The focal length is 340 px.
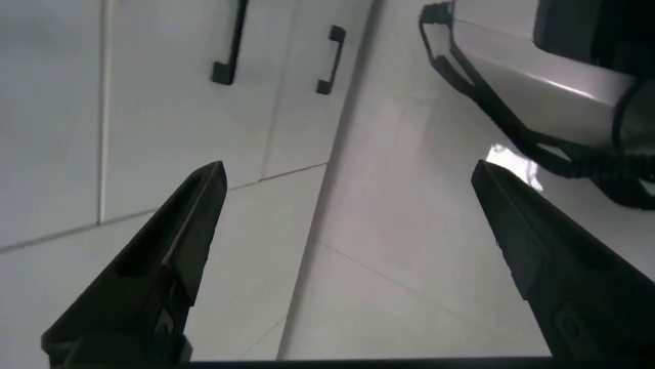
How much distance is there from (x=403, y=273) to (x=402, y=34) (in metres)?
0.509

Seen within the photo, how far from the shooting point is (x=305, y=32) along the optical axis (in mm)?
458

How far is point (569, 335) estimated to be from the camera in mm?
78

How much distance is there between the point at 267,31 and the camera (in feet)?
1.302

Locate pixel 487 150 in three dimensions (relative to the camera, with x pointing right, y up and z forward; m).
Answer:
(0.311, 0.076, 0.632)

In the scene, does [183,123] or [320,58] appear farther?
[320,58]

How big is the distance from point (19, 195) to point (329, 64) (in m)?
0.428

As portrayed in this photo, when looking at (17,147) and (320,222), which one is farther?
(320,222)

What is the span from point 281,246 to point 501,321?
1.535ft

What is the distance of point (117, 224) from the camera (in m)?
0.325

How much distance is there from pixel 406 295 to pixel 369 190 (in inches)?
9.93

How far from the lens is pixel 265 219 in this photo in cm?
54.7

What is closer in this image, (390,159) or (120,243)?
(120,243)

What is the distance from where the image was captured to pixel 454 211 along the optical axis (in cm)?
67.7

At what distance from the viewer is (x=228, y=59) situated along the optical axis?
0.351 metres

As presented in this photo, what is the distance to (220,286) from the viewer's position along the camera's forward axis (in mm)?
513

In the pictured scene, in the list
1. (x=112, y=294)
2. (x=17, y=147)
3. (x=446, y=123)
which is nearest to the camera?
(x=112, y=294)

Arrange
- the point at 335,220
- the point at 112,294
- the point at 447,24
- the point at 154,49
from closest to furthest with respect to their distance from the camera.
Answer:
the point at 112,294 → the point at 154,49 → the point at 447,24 → the point at 335,220

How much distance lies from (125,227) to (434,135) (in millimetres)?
562

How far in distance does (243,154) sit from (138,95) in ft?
0.527

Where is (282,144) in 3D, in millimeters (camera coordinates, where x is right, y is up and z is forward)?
(-64, 70, 509)

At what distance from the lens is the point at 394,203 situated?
28.94 inches

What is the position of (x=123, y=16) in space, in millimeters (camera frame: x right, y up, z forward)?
(-160, 137, 261)
